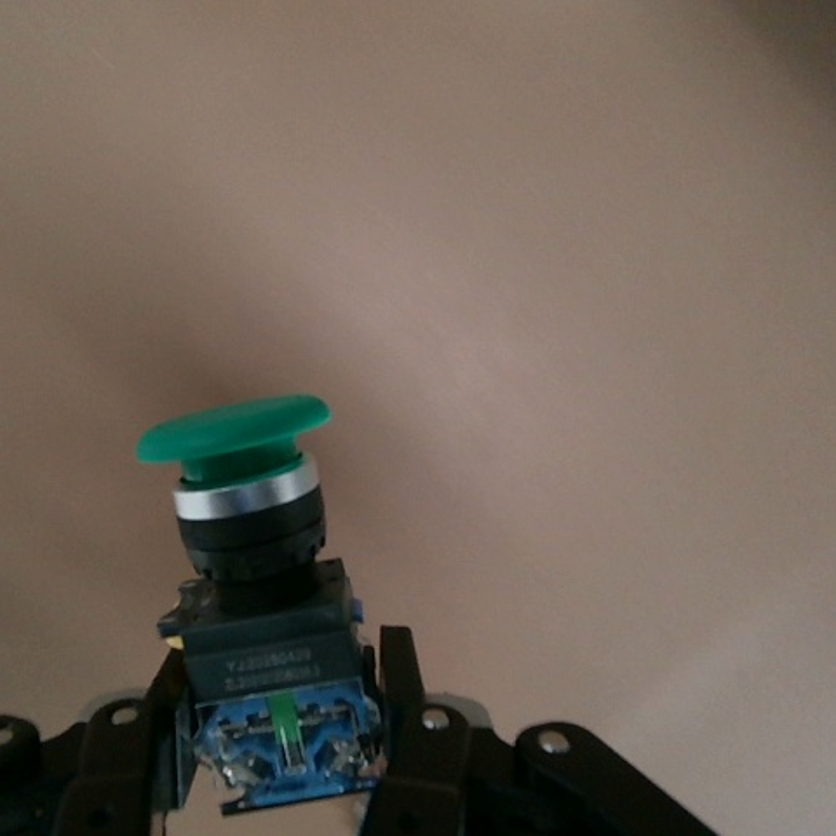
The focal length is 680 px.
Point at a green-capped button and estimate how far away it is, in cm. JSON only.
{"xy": [239, 443], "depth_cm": 13.3}
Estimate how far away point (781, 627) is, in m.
0.366
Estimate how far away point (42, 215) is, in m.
0.336
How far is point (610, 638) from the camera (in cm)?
36.7
